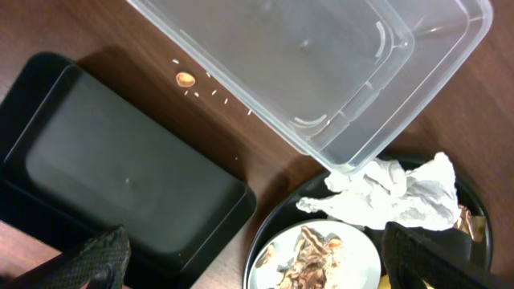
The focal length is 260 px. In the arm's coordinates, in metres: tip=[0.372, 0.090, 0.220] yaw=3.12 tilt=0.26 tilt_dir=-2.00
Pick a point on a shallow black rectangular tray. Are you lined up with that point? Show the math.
Shallow black rectangular tray: pixel (46, 197)
Going straight down, the gripper lands at: (237, 132)
Offset right in the picture ≈ -0.232 m
Offset up in the picture ≈ -0.079 m
Picture right, in the arm's axes = (cos(yaw), sin(yaw)) = (cos(3.12), sin(3.12)) = (-1.000, 0.022)
Picture up, in the arm's axes = (-sin(yaw), cos(yaw)) = (-0.022, -1.000)
Move = offset right × picture right + offset up × picture up = -0.232 × (-1.000, 0.022) + (-0.079) × (-0.022, -1.000) = (0.234, 0.074) m
Goal = tip + move = (0.372, 0.090) + (0.234, 0.074) = (0.606, 0.164) m
Distance to move = √(0.234² + 0.074²) = 0.245 m
Lined up (within 0.02 m)? 0.245 ≥ 0.02, so no
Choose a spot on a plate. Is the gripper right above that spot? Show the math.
Plate: pixel (359, 271)
Going straight down, the gripper lands at: (237, 132)
Offset right in the picture ≈ 0.169 m
Offset up in the picture ≈ -0.200 m
Picture right, in the arm's axes = (cos(yaw), sin(yaw)) = (cos(3.12), sin(3.12)) = (-1.000, 0.022)
Picture up, in the arm's axes = (-sin(yaw), cos(yaw)) = (-0.022, -1.000)
Move = offset right × picture right + offset up × picture up = 0.169 × (-1.000, 0.022) + (-0.200) × (-0.022, -1.000) = (-0.165, 0.204) m
Goal = tip + move = (0.372, 0.090) + (-0.165, 0.204) = (0.207, 0.294) m
Distance to move = √((-0.165)² + 0.204²) = 0.262 m
Lined up (within 0.02 m)? 0.262 ≥ 0.02, so no
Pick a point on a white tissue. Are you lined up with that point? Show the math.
White tissue: pixel (386, 193)
Going straight down, the gripper lands at: (237, 132)
Offset right in the picture ≈ 0.179 m
Offset up in the picture ≈ -0.072 m
Picture right, in the arm's axes = (cos(yaw), sin(yaw)) = (cos(3.12), sin(3.12)) = (-1.000, 0.022)
Picture up, in the arm's axes = (-sin(yaw), cos(yaw)) = (-0.022, -1.000)
Move = offset right × picture right + offset up × picture up = 0.179 × (-1.000, 0.022) + (-0.072) × (-0.022, -1.000) = (-0.177, 0.076) m
Goal = tip + move = (0.372, 0.090) + (-0.177, 0.076) = (0.195, 0.166) m
Distance to move = √((-0.177)² + 0.076²) = 0.193 m
Lined up (within 0.02 m)? 0.193 ≥ 0.02, so no
